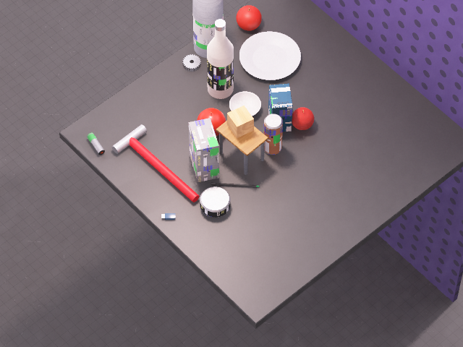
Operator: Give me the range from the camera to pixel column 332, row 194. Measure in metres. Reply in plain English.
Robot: Roughly 4.94m.
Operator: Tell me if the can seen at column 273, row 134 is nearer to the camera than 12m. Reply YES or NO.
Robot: YES
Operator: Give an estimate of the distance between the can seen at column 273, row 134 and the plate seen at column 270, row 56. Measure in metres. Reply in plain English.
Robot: Roughly 0.37m in a straight line.
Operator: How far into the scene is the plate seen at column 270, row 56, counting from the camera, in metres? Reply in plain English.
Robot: About 5.21m from the camera.
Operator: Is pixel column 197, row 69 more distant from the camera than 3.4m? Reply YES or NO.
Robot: YES
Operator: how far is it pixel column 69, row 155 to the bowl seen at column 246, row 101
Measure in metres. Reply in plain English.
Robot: Straight line: 1.15m.
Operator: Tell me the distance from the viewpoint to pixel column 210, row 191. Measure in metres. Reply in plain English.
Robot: About 4.91m from the camera.
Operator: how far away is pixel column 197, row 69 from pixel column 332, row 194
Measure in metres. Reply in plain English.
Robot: 0.58m or so.
